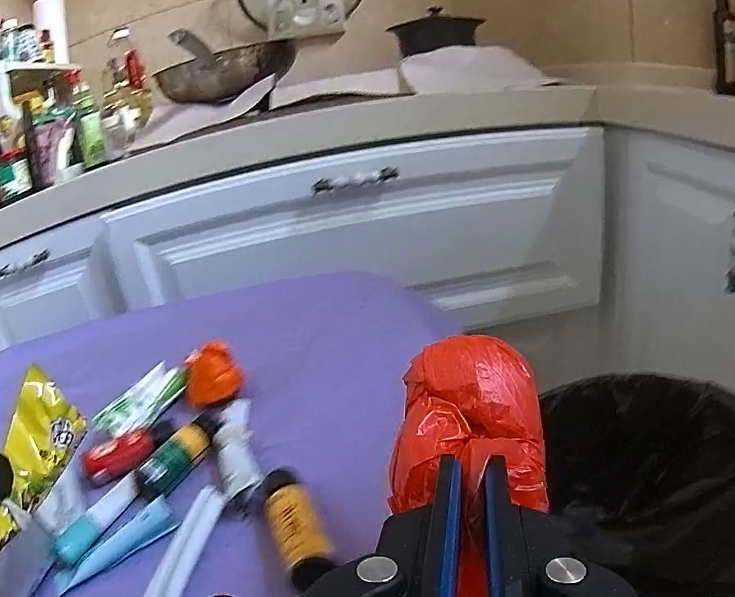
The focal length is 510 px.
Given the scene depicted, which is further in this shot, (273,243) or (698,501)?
(273,243)

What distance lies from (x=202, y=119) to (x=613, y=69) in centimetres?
77.7

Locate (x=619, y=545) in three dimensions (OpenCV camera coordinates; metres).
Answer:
(0.209, 0.212, 0.357)

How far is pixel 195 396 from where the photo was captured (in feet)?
1.121

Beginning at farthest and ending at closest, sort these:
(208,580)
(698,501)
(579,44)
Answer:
(579,44)
(698,501)
(208,580)

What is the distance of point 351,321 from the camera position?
17.30 inches

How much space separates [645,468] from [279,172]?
1.937ft

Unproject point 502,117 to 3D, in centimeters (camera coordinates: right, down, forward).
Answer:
(19.4, -28.1, 72.0)

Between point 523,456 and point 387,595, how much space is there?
0.214ft

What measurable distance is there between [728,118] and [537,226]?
0.365 m

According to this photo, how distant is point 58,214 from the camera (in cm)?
71.3

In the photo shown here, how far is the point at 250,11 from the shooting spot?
3.537 feet

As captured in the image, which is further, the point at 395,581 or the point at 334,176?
the point at 334,176

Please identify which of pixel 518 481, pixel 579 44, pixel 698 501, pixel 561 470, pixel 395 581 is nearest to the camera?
pixel 395 581

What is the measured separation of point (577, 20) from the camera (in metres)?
0.935

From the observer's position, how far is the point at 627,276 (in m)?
0.771

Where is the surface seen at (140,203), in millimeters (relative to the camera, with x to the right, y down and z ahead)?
(-345, -145, 698)

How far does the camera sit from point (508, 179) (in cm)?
73.2

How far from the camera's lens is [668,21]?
0.735 m

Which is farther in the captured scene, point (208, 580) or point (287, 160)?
point (287, 160)

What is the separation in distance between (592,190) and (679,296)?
0.742 ft

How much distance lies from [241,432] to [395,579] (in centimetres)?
23.9

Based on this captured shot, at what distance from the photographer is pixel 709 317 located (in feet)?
1.858
